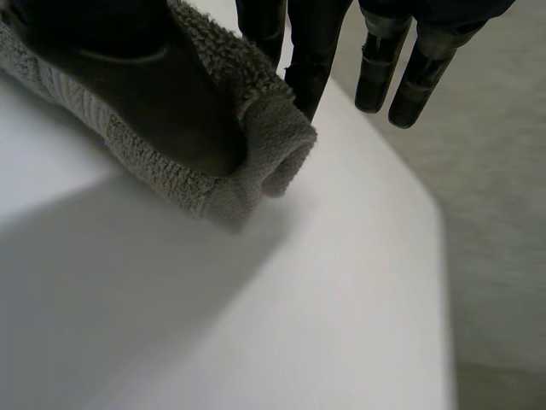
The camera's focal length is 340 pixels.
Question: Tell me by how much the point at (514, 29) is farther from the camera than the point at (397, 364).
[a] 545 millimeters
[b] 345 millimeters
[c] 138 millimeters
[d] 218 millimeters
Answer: d

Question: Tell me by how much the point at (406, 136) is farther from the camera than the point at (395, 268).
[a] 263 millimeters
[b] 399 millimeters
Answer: a

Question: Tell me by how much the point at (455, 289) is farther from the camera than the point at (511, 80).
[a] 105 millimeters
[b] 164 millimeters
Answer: b

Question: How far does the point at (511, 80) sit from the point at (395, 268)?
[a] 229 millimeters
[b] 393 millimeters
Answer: b

